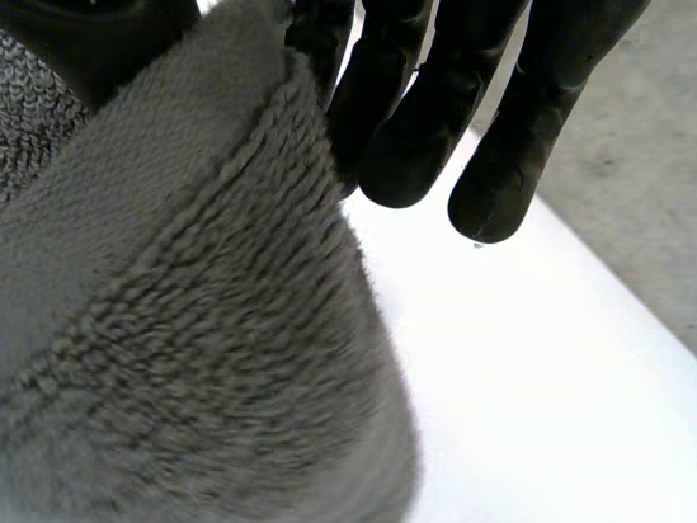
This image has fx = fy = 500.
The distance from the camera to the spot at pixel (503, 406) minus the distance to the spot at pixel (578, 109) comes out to -178 millimetres.
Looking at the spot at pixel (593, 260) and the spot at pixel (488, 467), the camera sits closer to the spot at pixel (488, 467).
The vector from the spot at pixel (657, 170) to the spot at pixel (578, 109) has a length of 100 millimetres.
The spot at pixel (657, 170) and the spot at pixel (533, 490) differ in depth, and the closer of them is the spot at pixel (533, 490).
